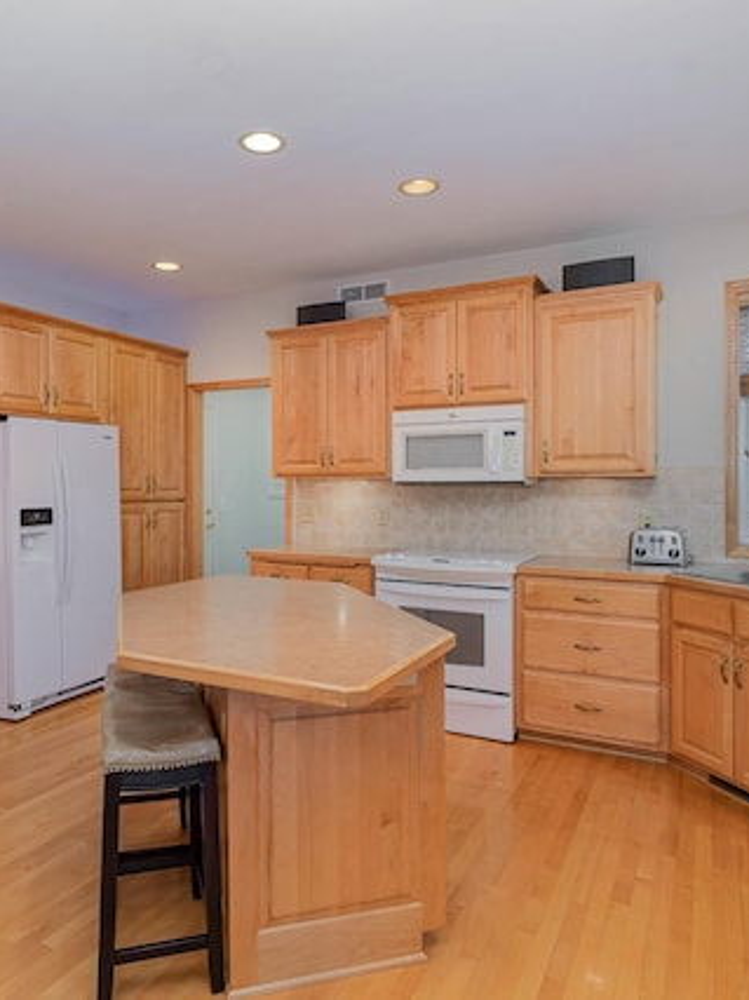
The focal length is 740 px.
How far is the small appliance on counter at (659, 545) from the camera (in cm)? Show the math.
Opposite edges: (629, 546), (687, 549)
Real span ≈ 28.9 cm
Span in the image = √((687 − 629)² + (549 − 546)²) = 58 px
Depth = focal length × real span ÷ span in the image = 740 × 28.9 ÷ 58 = 368.7 cm
